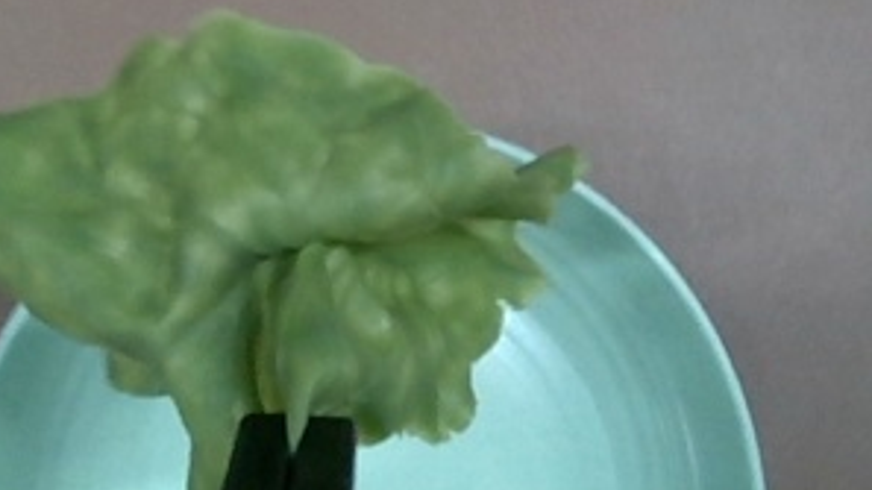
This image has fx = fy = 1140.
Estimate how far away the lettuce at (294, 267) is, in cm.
16.4
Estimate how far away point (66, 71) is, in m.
0.298
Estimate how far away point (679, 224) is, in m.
0.315
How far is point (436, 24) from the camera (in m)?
0.316
